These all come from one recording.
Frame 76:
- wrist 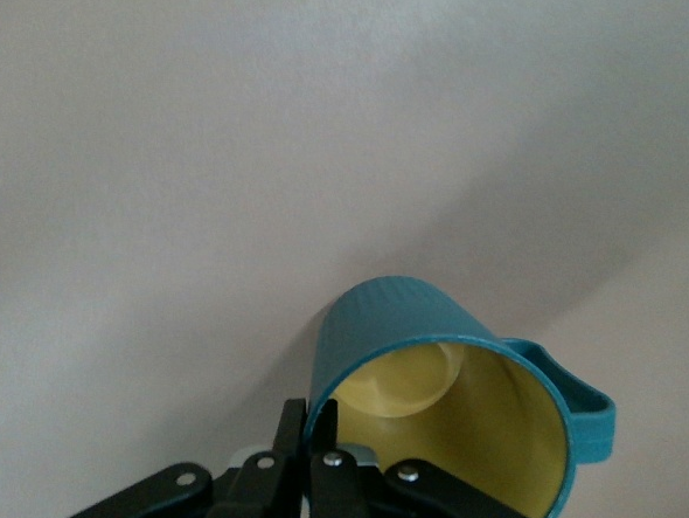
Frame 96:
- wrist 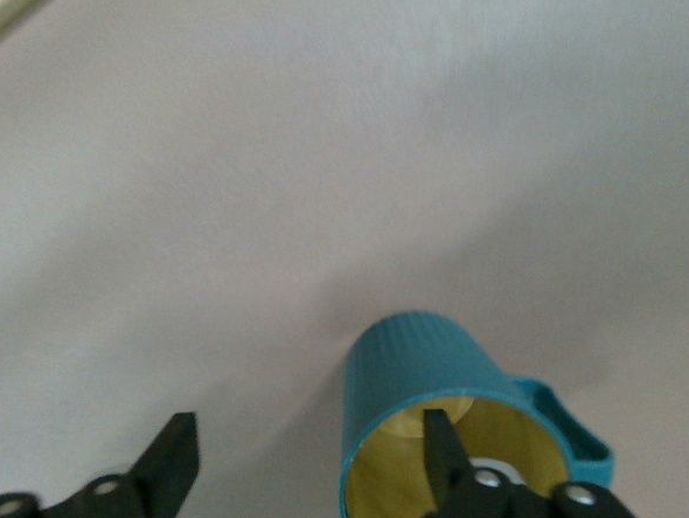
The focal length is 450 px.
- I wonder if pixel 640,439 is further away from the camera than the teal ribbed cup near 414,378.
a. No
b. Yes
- b
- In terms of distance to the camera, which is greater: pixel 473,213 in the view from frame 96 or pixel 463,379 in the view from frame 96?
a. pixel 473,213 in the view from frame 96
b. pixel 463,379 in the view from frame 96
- a
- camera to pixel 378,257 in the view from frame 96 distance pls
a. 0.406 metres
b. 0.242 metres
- b
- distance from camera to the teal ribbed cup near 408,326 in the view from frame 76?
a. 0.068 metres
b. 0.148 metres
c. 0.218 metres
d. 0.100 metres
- b
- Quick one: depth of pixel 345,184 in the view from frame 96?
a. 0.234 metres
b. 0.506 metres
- a
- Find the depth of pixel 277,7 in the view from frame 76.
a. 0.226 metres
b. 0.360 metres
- a
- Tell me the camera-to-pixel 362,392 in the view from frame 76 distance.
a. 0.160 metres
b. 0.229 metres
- b
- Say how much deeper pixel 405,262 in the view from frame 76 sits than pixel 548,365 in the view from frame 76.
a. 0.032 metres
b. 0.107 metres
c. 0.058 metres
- c
